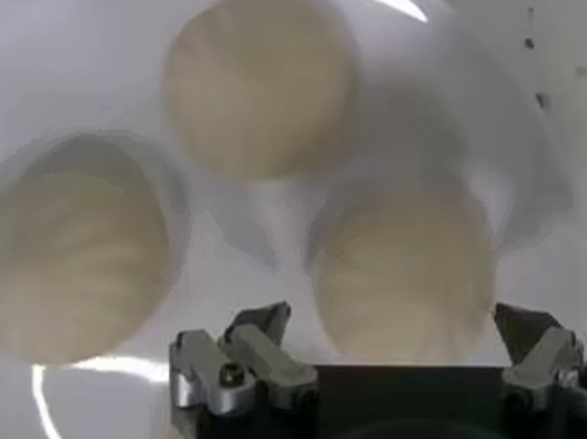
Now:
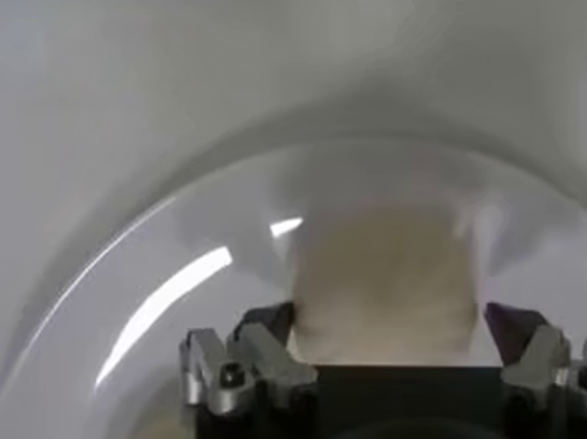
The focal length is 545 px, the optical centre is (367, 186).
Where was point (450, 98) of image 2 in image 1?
out of view
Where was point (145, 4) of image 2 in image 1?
out of view
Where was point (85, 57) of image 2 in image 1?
out of view
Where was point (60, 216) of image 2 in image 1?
out of view
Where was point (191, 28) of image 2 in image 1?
out of view
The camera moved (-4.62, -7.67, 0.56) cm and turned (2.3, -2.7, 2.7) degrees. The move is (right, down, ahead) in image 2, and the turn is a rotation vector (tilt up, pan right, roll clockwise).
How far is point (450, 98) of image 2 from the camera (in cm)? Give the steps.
Same point in image 1: out of view, so can't triangulate
Estimated depth ≈ 26.2 cm
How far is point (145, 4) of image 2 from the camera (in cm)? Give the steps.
Same point in image 1: out of view, so can't triangulate
Estimated depth ≈ 25.3 cm
